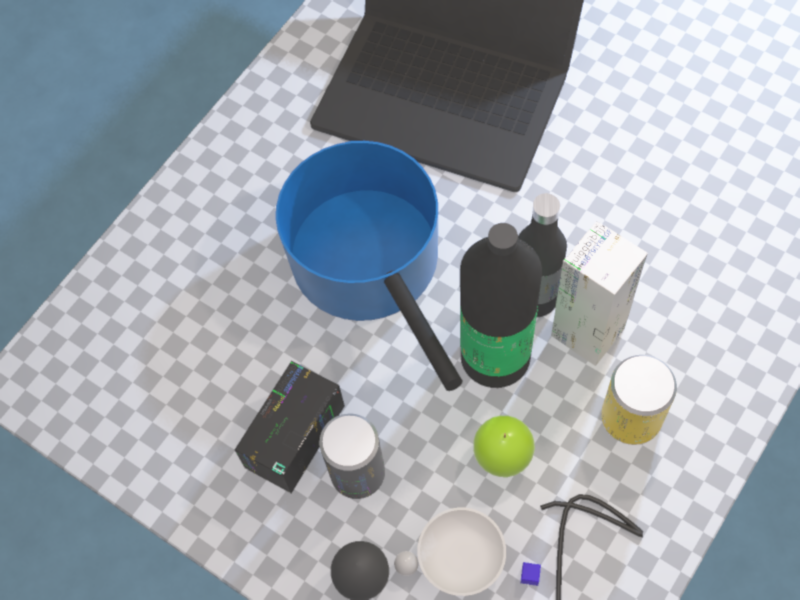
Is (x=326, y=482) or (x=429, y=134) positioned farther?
(x=429, y=134)

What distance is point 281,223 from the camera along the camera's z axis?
1445 mm

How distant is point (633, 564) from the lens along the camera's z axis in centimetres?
133.1

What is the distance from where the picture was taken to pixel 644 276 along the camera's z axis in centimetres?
148.8

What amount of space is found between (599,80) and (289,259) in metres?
0.525

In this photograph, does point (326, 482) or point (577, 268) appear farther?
point (326, 482)

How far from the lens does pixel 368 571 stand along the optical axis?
1.279m

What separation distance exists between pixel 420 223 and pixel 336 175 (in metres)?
0.127

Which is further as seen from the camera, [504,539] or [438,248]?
[438,248]

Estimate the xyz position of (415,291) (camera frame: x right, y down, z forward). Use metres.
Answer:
(0.020, -0.011, 1.465)

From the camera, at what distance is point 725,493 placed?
1.361m

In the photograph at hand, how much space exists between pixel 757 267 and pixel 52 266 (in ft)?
4.415

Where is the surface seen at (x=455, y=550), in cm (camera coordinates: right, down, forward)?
(6.4, 29.0, 134.4)

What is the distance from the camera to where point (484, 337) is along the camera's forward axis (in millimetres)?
1301

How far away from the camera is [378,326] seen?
4.844 feet

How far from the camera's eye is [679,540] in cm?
134.0

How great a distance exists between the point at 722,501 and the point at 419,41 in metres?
0.756
